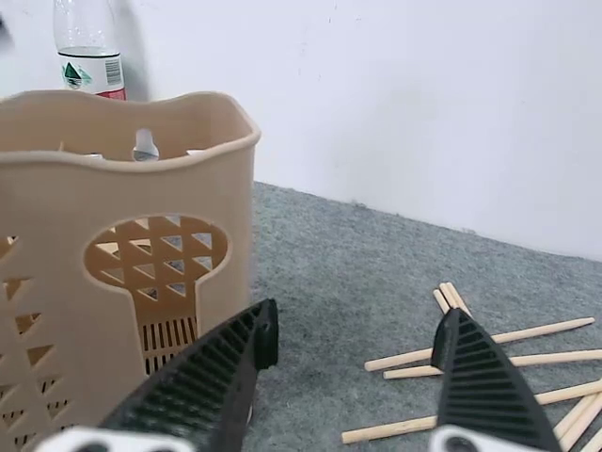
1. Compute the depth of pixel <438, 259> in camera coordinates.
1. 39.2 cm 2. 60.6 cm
1. 39.2 cm
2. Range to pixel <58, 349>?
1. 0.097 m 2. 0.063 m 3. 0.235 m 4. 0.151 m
4. 0.151 m
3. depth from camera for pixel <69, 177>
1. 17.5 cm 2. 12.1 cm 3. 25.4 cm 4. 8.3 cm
2. 12.1 cm
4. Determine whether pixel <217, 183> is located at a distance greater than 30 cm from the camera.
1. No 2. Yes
1. No
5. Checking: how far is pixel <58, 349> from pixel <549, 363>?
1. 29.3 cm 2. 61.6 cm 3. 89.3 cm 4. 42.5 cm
1. 29.3 cm
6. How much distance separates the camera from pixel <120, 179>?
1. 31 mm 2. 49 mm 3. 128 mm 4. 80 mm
3. 128 mm
